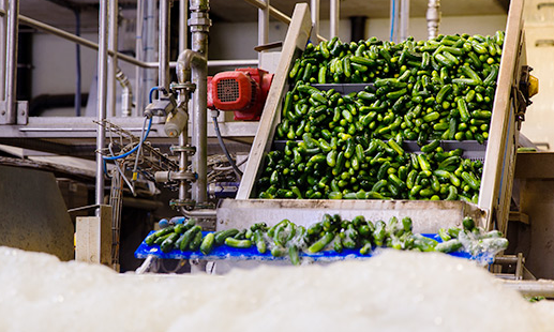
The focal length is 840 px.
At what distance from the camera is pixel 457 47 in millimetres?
4346

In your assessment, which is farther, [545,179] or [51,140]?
[51,140]

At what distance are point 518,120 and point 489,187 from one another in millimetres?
817

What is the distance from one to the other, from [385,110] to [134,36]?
7.13m

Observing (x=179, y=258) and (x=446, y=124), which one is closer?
(x=179, y=258)

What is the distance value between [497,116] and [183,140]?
144 centimetres

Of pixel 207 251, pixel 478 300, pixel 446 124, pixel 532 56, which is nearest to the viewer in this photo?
pixel 478 300

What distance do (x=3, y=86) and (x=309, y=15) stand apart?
2206 mm

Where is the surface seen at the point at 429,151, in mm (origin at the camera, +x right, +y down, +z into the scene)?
(718, -68, 3971)

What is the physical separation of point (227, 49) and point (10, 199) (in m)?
9.04

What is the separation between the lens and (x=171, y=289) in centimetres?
154

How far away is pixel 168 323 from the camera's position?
4.62 ft

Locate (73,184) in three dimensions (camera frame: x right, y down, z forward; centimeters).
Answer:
(-143, 13, 589)

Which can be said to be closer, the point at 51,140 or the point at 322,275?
the point at 322,275

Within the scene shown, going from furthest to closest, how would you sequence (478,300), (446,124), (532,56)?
1. (532,56)
2. (446,124)
3. (478,300)

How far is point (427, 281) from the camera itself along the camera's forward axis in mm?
1468

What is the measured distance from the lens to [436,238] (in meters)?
3.16

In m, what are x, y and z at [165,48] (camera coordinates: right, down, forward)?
(-0.63, -0.66, 4.76)

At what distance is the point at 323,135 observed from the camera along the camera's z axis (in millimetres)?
4191

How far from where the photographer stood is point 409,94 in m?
4.26

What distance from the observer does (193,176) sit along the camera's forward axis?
3.93 metres

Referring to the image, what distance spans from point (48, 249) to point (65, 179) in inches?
122

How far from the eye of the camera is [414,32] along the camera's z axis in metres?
11.0
